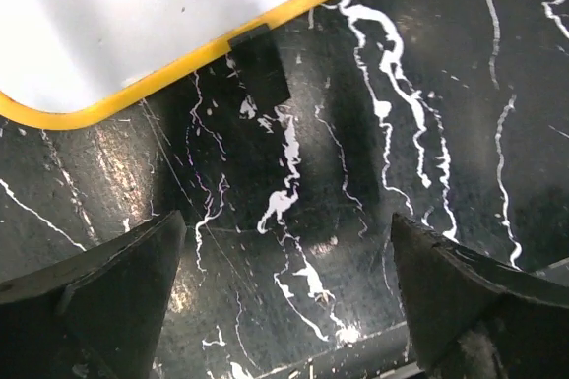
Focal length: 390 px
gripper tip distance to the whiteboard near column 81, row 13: 10.5cm
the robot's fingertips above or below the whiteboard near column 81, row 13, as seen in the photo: below
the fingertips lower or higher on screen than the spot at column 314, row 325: higher
